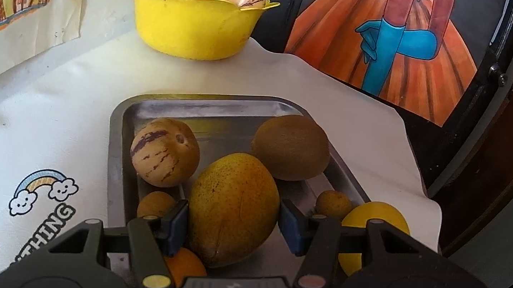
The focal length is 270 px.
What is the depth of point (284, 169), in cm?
20.6
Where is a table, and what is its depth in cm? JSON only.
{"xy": [53, 108], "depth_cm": 21.8}
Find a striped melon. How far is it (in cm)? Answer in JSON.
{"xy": [164, 152], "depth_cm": 16.3}
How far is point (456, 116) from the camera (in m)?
0.649
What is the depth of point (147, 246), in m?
0.078
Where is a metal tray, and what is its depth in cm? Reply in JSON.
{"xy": [115, 165], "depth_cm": 17.5}
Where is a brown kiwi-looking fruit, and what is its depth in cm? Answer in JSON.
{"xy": [290, 147], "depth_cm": 20.1}
